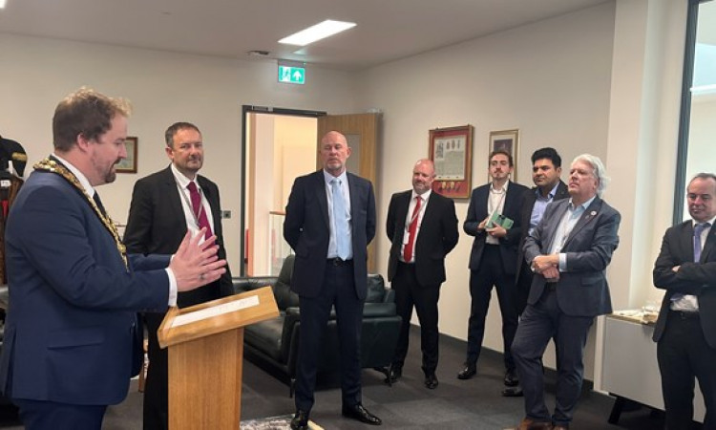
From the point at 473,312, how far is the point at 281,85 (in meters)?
3.95

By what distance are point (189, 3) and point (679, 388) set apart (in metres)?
4.35

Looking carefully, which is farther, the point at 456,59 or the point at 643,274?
the point at 456,59

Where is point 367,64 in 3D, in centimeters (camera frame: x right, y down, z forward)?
(11, -180, 763)

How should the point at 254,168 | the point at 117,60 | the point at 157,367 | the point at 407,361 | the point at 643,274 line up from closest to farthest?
the point at 157,367 → the point at 643,274 → the point at 407,361 → the point at 117,60 → the point at 254,168

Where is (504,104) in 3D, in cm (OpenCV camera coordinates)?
(133, -100, 582)

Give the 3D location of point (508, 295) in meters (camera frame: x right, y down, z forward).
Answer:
(1.14, 0.61, 4.85)

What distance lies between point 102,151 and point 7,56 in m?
5.55

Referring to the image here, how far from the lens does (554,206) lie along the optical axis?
150 inches

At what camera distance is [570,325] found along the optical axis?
11.6ft

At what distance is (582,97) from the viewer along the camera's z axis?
5047 millimetres

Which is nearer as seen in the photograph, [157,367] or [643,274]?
[157,367]

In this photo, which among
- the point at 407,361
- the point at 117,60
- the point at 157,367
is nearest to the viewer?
the point at 157,367

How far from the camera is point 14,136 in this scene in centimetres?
644

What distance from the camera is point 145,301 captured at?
1715mm

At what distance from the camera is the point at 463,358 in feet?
18.9

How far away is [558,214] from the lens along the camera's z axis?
3.74 metres

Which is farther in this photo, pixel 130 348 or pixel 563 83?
pixel 563 83

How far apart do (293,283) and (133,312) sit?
191cm

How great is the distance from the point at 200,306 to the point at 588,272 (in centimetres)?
234

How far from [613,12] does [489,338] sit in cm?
294

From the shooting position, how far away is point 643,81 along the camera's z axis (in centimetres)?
436

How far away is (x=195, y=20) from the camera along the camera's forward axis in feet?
18.6
